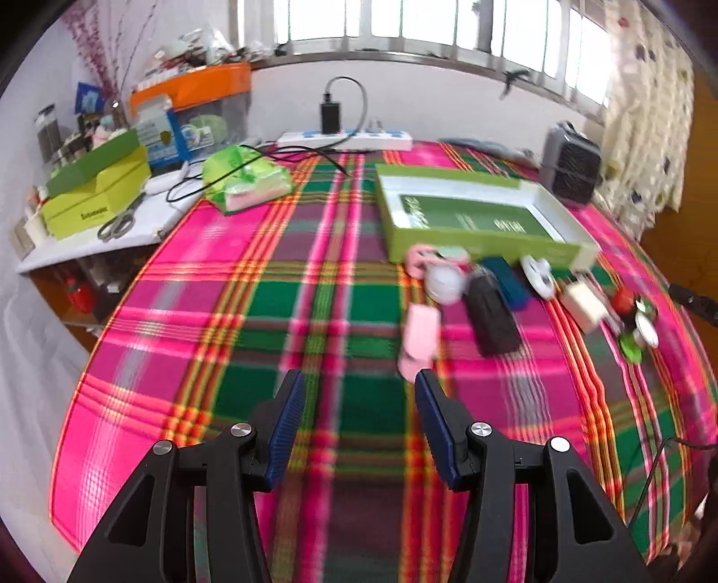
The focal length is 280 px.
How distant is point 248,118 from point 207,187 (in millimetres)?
485

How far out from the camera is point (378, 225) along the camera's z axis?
266 millimetres

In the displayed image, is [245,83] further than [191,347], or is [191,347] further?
[245,83]

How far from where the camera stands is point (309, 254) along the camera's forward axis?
235 millimetres

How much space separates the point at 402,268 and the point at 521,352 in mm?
114

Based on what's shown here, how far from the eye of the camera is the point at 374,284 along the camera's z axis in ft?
0.689

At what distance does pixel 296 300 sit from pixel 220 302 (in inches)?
2.47

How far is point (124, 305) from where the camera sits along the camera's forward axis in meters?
0.194

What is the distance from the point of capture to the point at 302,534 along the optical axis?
3.80 inches

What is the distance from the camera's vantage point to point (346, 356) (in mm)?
168

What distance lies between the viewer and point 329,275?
21.7 cm

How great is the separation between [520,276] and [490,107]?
63.9cm

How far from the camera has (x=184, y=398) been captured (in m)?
0.142

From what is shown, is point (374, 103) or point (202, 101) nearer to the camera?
point (202, 101)

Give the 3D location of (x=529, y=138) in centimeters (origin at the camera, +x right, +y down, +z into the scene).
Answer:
(50.0, -48.8, 58.4)

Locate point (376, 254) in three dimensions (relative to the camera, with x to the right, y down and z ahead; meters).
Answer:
(0.016, -0.043, 0.235)

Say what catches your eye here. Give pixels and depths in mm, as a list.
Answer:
- white wall (448, 107): 559 mm

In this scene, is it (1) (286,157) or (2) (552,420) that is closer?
(2) (552,420)
